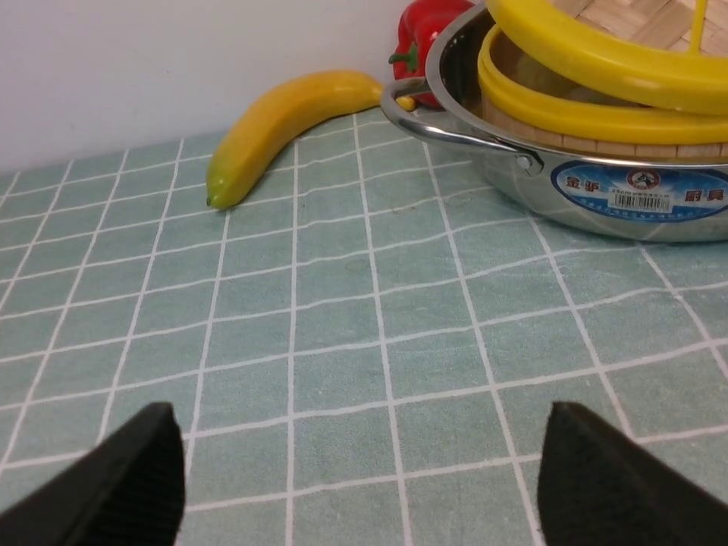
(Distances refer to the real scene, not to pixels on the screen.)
<question>what is distance between the spot at 395,37 and the spot at 657,491</question>
<answer>Roughly 489mm</answer>
<question>what is distance between the spot at 106,503 and the spot at 409,89</question>
<answer>Roughly 345mm</answer>
<question>what is distance between the spot at 277,337 and the spot at 408,265</question>
<answer>Roughly 82mm</answer>
<question>Is it more than 900mm from the camera to the spot at 408,265?</question>
<answer>No</answer>
